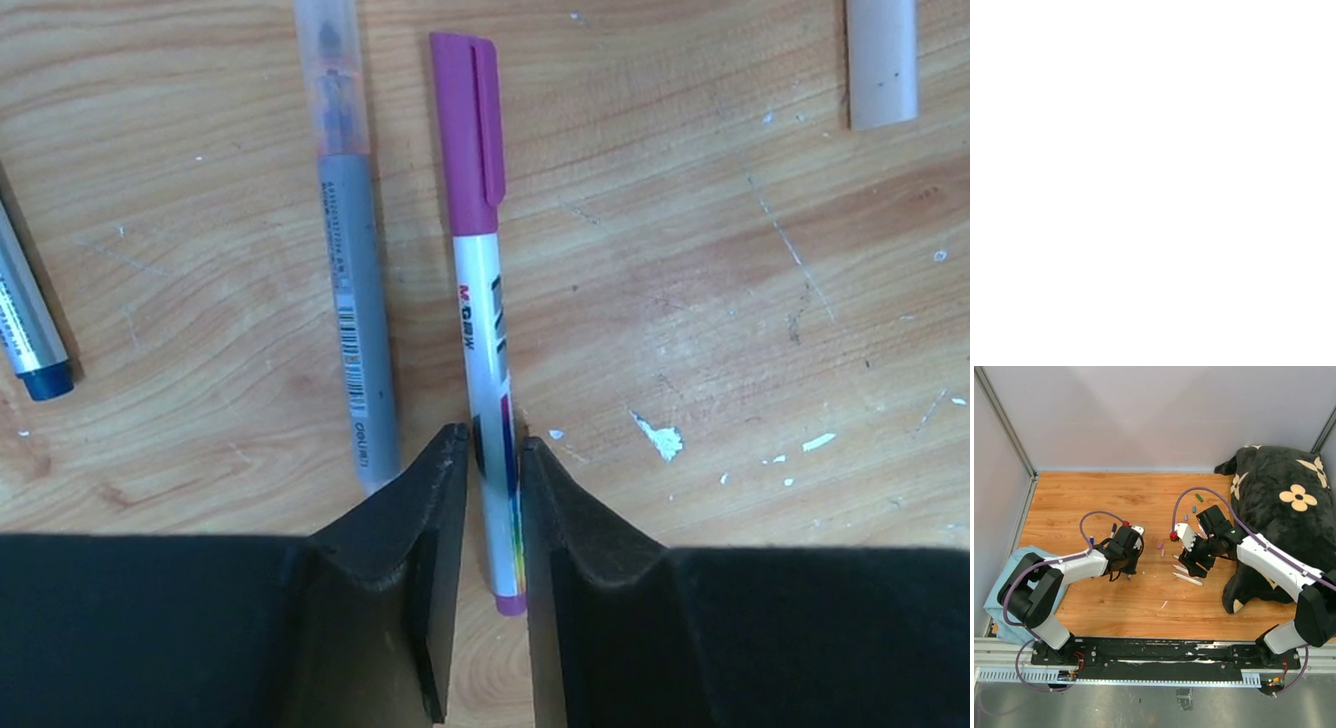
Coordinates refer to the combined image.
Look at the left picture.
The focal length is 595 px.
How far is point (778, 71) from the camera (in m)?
0.131
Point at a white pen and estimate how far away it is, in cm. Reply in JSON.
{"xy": [482, 325], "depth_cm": 13.6}
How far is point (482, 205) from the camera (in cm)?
12.9
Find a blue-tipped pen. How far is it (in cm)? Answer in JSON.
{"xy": [31, 335], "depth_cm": 13.3}
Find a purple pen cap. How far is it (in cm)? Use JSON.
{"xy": [467, 123], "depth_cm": 12.4}
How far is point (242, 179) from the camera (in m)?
0.133
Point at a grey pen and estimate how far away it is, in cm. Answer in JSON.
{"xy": [352, 258], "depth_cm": 12.8}
